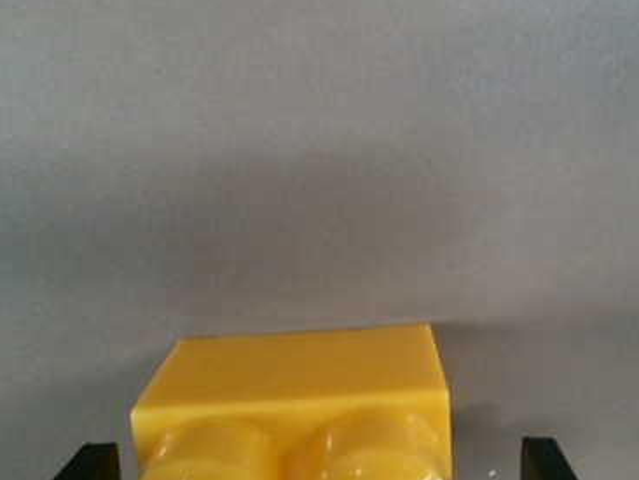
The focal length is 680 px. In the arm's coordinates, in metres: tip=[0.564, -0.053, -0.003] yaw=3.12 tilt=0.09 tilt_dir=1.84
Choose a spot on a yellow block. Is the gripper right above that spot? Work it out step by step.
Yellow block: at (299, 465)
Going straight down, the gripper lands at: (324, 453)
Gap right in the picture ≈ -0.002 m
Gap up in the picture ≈ 0.016 m
Picture right, in the arm's axes = (cos(yaw), sin(yaw)) = (cos(3.12), sin(3.12)) = (-1.000, 0.022)
Picture up, in the arm's axes = (-sin(yaw), cos(yaw)) = (-0.022, -1.000)
Move = gap right × picture right + gap up × picture up = -0.002 × (-1.000, 0.022) + 0.016 × (-0.022, -1.000) = (0.002, -0.016) m
New position = tip + move = (0.564, -0.053) + (0.002, -0.016) = (0.566, -0.069) m
Length of the move = √(0.002² + (-0.016)²) = 0.016 m
Lined up (within 0.02 m)? 0.016 < 0.02, so yes
